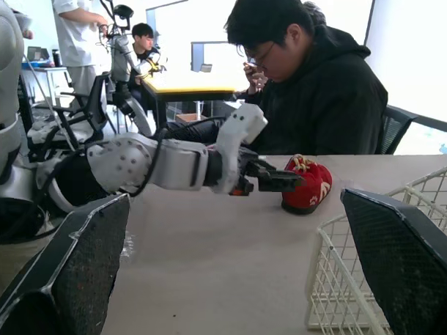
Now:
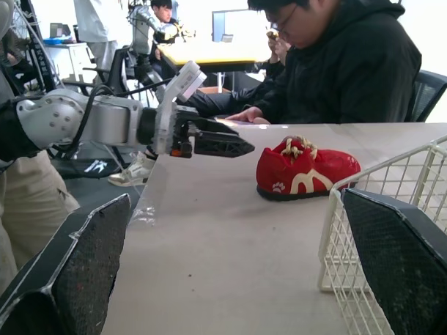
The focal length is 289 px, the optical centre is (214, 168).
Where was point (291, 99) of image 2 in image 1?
[269, 129]
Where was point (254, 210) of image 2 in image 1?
[238, 244]
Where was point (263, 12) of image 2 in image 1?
[242, 47]
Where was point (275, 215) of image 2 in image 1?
[259, 249]
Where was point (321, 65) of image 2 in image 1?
[297, 99]
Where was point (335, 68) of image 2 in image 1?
[310, 102]
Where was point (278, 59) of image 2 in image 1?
[255, 90]
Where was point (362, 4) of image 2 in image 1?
[333, 45]
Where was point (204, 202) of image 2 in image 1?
[188, 236]
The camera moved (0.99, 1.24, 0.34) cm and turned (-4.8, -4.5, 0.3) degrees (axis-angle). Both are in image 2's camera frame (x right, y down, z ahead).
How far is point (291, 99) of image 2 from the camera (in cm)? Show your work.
In image 1: (269, 129)
Lens distortion: small
Corrected for the turn = (269, 129) rotated by (4.8, 4.5, -0.3) degrees = (294, 103)
Shift in y = 103 - 99 = 4 px, too small to triangulate
Estimated depth ≈ 89.6 cm
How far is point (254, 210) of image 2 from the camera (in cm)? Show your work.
In image 1: (238, 244)
Lens distortion: small
Corrected for the turn = (238, 244) rotated by (4.8, 4.5, -0.3) degrees = (261, 219)
Shift in y = 219 - 210 = 9 px, too small to triangulate
Estimated depth ≈ 37.4 cm
